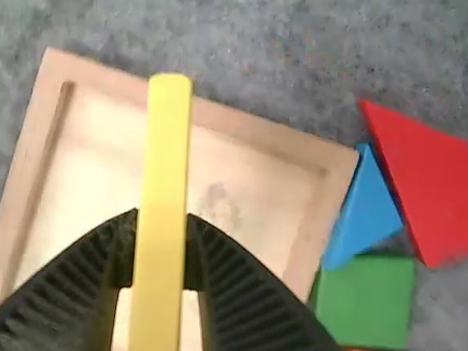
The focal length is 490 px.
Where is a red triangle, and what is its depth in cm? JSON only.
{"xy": [459, 193], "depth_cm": 18.2}
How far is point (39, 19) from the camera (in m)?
0.191
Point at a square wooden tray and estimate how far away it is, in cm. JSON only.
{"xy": [269, 182], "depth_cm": 18.9}
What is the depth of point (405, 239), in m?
0.191
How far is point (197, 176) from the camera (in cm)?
19.1
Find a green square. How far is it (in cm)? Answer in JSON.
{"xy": [362, 298], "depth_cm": 18.5}
